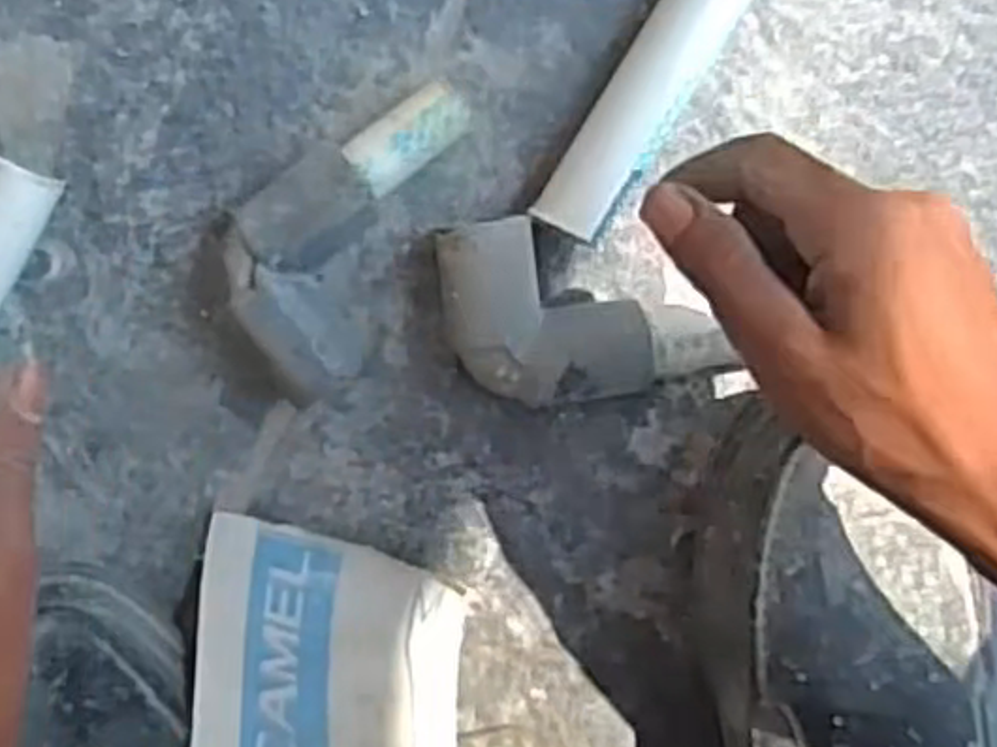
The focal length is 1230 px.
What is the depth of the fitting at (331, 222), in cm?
42.4
